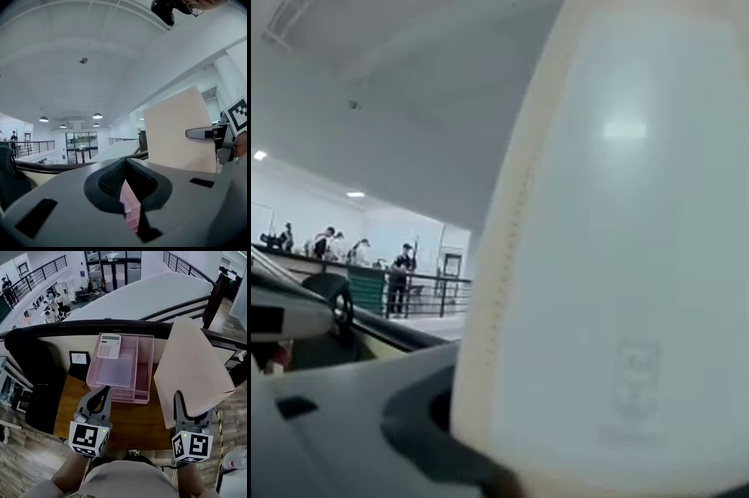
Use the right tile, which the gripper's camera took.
**Measure how much further back the spot at pixel column 411, row 86 is relative to the spot at pixel column 510, row 54. (Unit: feet) Spell it out.**
Four feet

**At what distance from the camera does the spot at pixel column 409, row 13 appear (feet)? Spell it out.**
Eight feet

**The spot at pixel column 421, row 226 or the spot at pixel column 465, row 4: which one is nearer the camera?**
The spot at pixel column 465, row 4

**Compared to the spot at pixel column 490, row 133, how much farther from the lens is the spot at pixel column 457, row 243 (feet)? Spell it out.**
Eleven feet

**How far do you reckon the spot at pixel column 411, row 86 is from the spot at pixel column 490, row 133 (feet)? Spell it out.**
Five feet

**How far is the spot at pixel column 457, row 243 located from the spot at pixel column 409, row 13 (feet)? Spell it out.**
Nineteen feet

